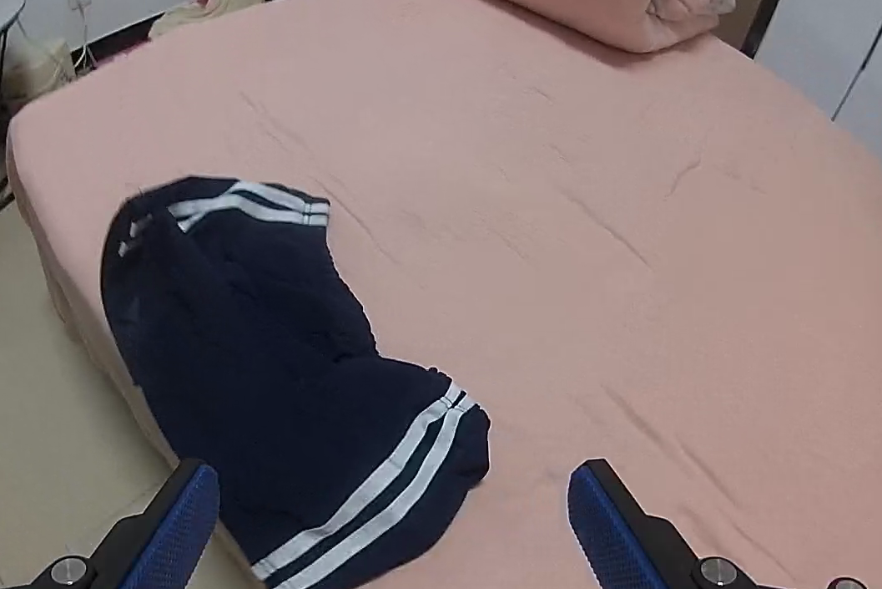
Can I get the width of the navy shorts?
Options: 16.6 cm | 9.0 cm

16.6 cm

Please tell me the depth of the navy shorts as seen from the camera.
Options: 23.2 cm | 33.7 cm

33.7 cm

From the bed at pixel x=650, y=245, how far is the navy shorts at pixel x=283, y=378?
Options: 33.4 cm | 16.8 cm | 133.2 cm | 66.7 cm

33.4 cm

